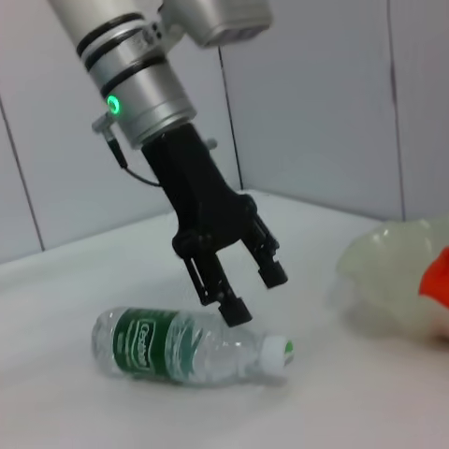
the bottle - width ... 2.3 inches
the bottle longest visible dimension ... 7.1 inches
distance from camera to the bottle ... 18.4 inches
